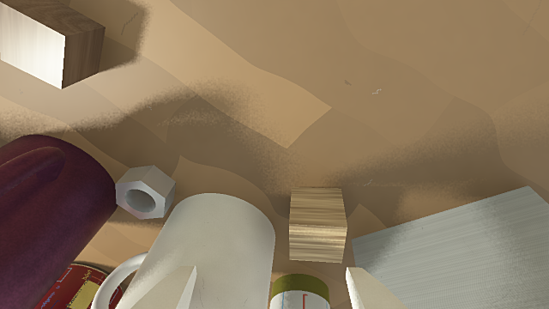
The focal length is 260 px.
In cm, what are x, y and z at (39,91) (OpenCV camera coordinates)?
(-13.8, -3.7, 15.5)

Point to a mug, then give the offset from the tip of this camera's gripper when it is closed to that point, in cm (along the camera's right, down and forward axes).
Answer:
[209, 245], offset (-3.5, -0.4, 2.3)

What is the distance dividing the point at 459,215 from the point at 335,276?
10.9 cm

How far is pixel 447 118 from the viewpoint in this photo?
0.457 feet

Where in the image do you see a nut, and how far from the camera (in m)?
(141, 199), 0.186 m

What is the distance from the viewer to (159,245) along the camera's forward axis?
0.514 ft

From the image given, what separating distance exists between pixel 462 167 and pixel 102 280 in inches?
12.07

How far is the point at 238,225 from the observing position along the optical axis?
0.553 feet

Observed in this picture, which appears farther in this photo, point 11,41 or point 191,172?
point 191,172

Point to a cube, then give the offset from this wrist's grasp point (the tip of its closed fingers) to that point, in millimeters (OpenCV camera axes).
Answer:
(316, 225), offset (25, -17, 20)

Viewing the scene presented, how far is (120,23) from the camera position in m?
0.13

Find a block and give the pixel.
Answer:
[466,255]

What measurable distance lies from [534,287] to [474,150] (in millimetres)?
69

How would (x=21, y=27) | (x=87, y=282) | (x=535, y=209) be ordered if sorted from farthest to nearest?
(x=87, y=282) > (x=535, y=209) > (x=21, y=27)

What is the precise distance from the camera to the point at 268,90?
14.1cm

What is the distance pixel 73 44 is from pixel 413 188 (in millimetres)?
195

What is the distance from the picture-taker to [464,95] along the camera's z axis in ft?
0.43

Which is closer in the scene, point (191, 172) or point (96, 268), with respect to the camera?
point (191, 172)

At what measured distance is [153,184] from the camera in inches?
6.63

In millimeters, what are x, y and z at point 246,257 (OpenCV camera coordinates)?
(-16, 61, 156)

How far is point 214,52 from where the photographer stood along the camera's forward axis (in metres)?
0.13
